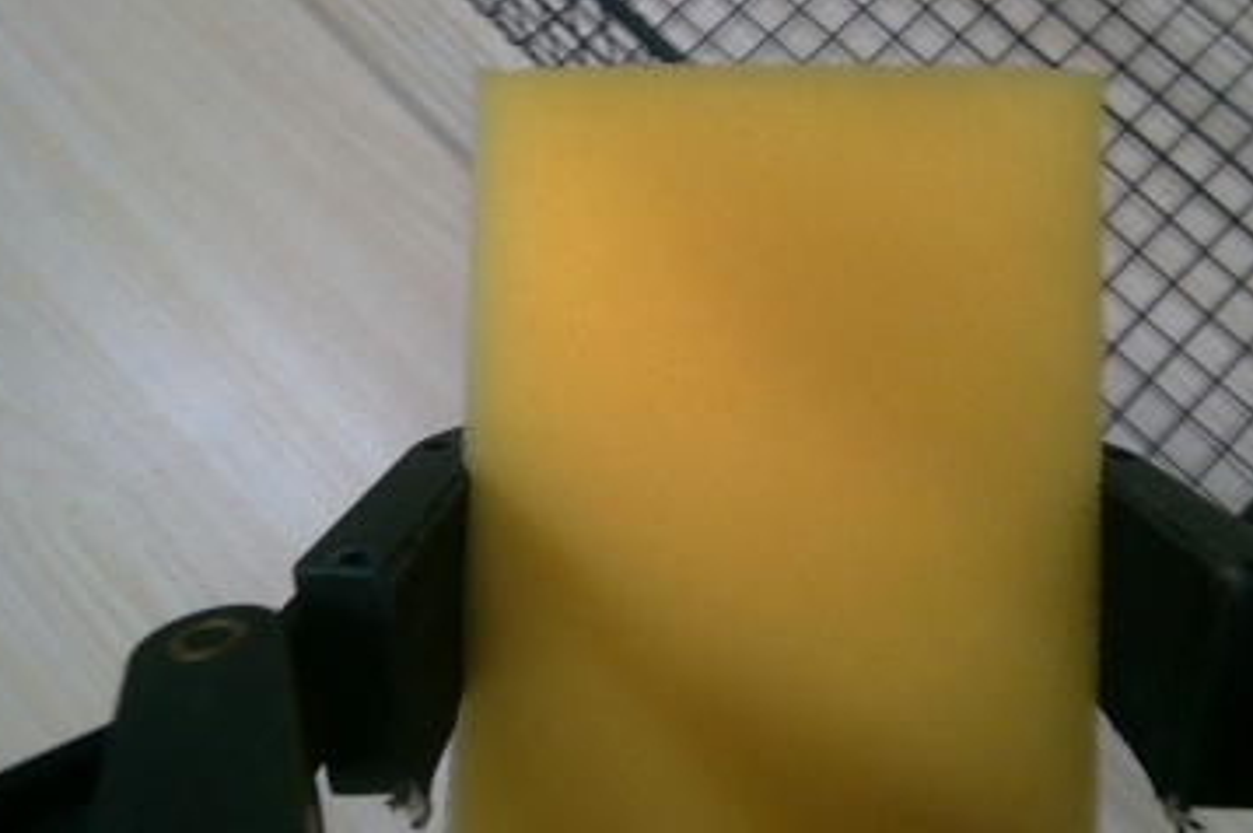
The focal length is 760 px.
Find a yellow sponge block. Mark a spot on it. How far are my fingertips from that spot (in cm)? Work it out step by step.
Where the fingertips would meet: at (748, 456), depth ≈ 11.2 cm
Yellow sponge block: at (785, 358), depth ≈ 7.5 cm
Forward = object depth − fingertip depth = 7.5 − 11.2 = -3.7 cm
Right of the fingertips ≈ 0.1 cm
Down from the fingertips ≈ -1.2 cm
Total distance = √(forward² + right² + down²) = √((-3.7)² + 0.1² + (-1.2)²) = 3.9 cm
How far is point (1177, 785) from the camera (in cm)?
6.9
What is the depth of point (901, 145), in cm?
7.3
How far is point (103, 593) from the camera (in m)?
0.204
